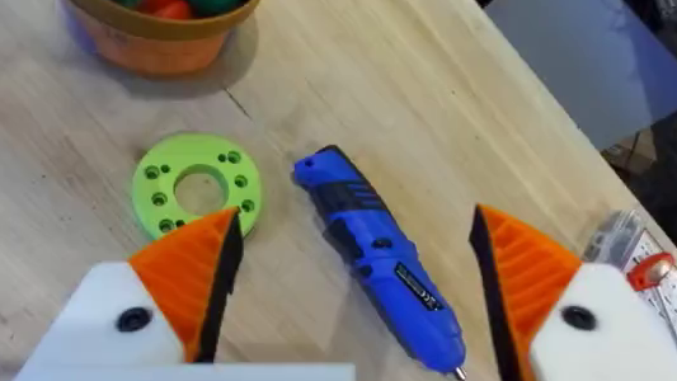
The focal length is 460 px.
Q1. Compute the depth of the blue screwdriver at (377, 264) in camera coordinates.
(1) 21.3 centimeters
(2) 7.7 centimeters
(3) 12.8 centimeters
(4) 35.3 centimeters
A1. 4

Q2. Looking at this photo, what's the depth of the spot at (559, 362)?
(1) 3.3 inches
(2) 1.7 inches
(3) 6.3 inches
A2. 1

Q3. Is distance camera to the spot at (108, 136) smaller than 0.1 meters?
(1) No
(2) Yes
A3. 1

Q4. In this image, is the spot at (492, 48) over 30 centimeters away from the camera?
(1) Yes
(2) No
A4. 1

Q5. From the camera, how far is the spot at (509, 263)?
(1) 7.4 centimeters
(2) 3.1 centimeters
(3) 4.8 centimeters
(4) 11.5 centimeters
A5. 4

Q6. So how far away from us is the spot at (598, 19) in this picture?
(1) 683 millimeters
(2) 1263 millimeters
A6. 2

